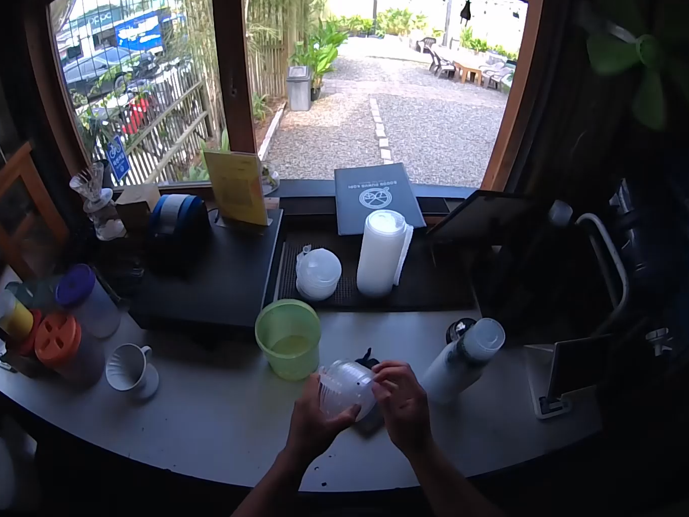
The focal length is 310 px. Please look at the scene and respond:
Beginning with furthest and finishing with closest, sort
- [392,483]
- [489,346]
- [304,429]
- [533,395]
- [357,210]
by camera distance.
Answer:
[357,210] > [533,395] > [392,483] > [489,346] > [304,429]

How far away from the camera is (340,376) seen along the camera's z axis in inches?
16.16

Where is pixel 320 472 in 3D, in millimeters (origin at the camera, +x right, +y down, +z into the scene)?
(-44, 408, 486)

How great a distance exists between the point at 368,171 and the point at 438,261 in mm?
389

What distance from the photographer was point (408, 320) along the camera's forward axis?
864 millimetres

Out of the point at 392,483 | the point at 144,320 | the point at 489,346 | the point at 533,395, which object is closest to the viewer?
the point at 489,346

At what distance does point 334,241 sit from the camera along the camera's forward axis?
2.630 feet

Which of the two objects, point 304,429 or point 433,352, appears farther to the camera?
point 433,352

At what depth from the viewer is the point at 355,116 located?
13.085 ft

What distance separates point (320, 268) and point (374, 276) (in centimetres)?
14.1

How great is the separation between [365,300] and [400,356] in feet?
0.612

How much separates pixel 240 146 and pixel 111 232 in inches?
19.51

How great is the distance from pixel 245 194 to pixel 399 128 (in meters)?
3.750

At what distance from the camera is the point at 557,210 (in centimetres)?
63.1

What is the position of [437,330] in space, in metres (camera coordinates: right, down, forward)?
(0.260, 0.200, 0.821)

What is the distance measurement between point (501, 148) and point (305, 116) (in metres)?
3.820

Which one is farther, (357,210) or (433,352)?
(357,210)

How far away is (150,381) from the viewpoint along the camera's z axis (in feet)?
1.824

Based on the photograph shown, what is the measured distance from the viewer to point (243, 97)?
2.274 ft

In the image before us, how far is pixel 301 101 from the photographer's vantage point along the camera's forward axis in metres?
3.941

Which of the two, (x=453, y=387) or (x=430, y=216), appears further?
(x=430, y=216)

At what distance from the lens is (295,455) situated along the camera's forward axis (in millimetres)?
361

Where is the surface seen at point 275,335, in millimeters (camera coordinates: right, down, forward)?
(-153, 173, 664)
